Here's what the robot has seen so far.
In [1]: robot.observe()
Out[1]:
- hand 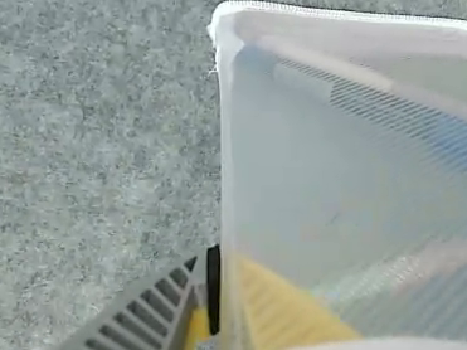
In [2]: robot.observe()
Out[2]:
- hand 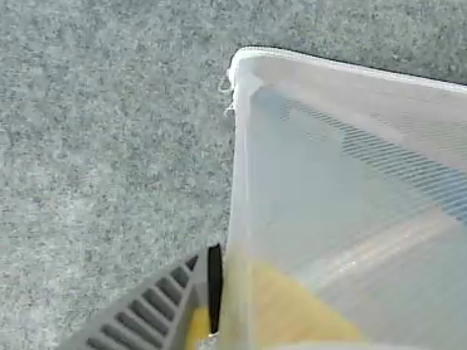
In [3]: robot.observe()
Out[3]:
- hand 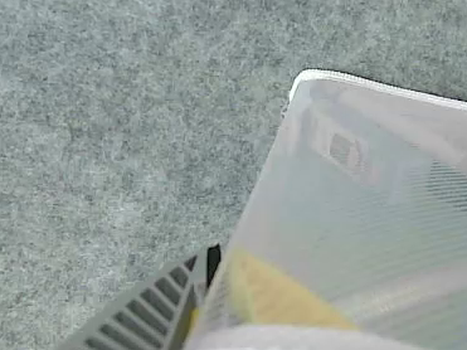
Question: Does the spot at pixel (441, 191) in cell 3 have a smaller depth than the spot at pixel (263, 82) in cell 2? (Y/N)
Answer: Y

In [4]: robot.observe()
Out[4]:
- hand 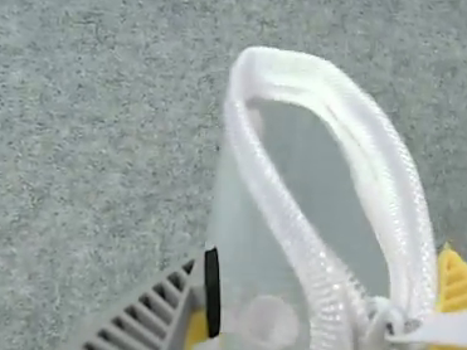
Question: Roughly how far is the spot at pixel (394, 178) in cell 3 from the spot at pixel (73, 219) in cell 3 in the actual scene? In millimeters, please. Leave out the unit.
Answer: 132

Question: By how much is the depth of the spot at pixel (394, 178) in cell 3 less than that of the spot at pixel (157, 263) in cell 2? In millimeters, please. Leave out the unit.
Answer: 83

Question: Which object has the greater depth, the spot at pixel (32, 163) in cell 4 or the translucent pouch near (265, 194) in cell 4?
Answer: spot at pixel (32, 163) in cell 4

